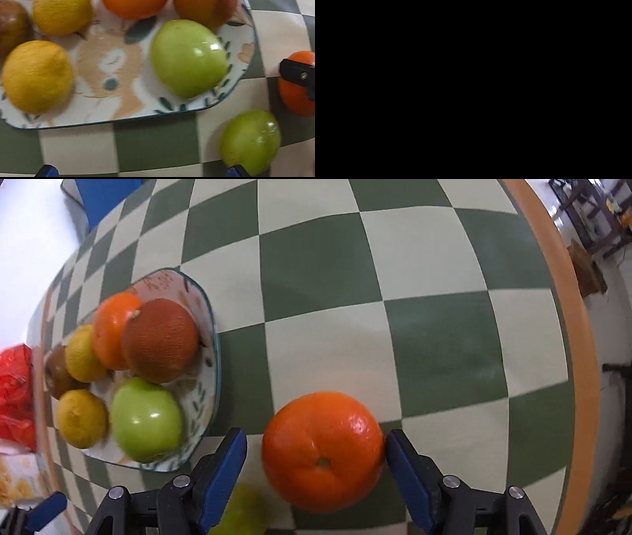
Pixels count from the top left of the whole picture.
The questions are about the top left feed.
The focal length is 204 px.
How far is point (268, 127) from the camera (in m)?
0.136
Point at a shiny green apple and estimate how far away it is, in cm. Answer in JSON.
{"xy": [188, 56], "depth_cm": 12.6}
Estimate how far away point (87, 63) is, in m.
0.179
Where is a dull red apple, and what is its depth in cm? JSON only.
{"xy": [1, 30], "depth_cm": 13.0}
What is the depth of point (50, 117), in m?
0.167
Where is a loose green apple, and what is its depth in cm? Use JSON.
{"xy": [251, 138], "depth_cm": 13.6}
